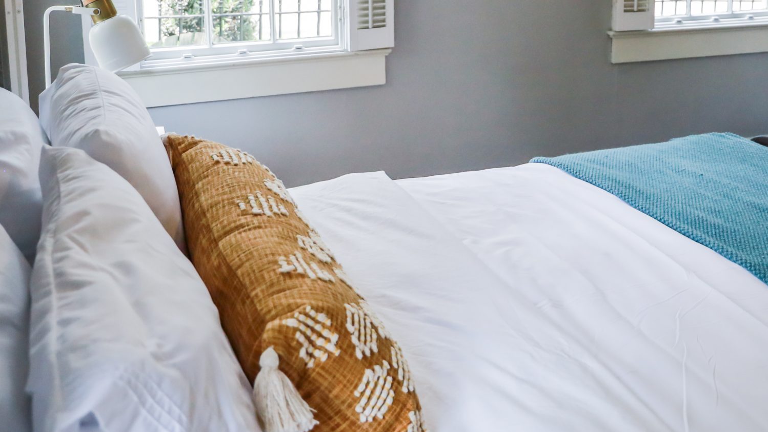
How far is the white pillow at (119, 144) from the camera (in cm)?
193.6
